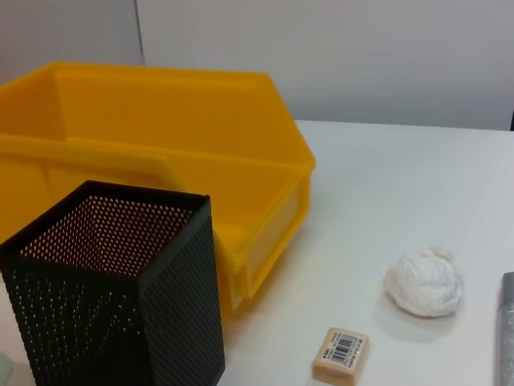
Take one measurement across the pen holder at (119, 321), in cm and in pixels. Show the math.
Physical size ≈ 9.8 cm
Opposite edges: (20, 334), (220, 315)
Size in the image = √((220 − 20)² + (334 − 315)²) = 201 px
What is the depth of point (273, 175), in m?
0.417
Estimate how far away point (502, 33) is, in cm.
59.1
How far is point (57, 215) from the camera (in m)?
0.285
